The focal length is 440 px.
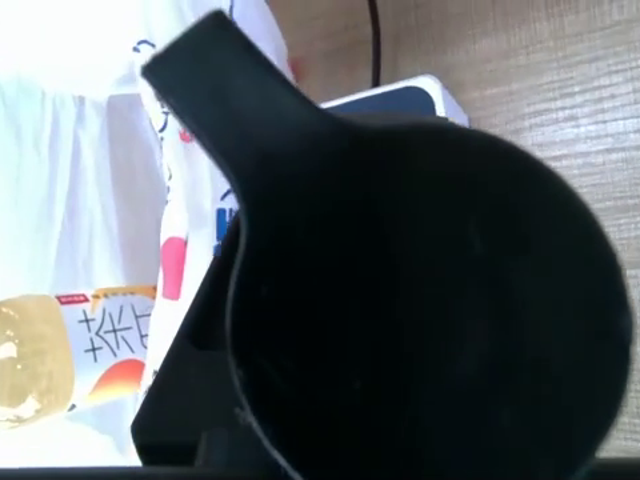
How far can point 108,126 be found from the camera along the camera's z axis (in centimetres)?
30.3

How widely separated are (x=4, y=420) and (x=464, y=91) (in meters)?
0.269

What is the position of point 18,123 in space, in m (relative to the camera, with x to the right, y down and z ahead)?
(-0.191, -0.074, 0.263)

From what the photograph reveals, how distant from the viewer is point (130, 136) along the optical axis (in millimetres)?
307

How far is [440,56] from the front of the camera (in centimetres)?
24.2

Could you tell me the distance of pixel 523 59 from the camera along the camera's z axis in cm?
22.4

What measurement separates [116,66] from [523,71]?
0.254m

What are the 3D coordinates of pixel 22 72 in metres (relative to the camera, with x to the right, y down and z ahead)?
(-0.190, -0.107, 0.264)

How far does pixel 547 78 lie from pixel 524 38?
0.081 feet

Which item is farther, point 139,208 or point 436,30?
point 139,208

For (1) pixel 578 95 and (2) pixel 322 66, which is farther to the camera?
(2) pixel 322 66

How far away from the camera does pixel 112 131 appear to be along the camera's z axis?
30.4cm

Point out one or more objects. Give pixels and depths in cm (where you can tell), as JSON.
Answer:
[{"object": "bag", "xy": [56, 147], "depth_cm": 27.8}, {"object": "scanner", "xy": [404, 98], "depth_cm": 17.9}, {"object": "dark rounded mass", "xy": [430, 294]}, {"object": "bottle", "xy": [3, 360], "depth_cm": 17.1}]

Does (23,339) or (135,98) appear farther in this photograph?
(135,98)

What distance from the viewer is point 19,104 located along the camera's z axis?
265 millimetres

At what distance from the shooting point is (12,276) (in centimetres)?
24.5

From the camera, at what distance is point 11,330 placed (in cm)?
17.7

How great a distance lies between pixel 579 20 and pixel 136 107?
27.5 cm
